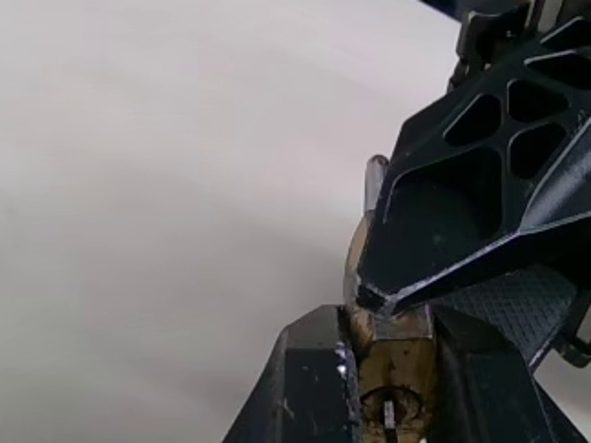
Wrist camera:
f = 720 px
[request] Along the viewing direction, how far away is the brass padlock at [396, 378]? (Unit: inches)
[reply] About 3.4 in from the camera.
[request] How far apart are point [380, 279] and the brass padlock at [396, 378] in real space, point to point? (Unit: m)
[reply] Around 0.014 m.
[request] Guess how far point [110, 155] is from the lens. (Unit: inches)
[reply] That's 10.6 in.
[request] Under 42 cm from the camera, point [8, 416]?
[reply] Yep.
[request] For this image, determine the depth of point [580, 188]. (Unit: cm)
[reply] Around 9.2 cm.
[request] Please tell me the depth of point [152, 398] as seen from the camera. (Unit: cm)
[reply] I'd say 19.5 cm.
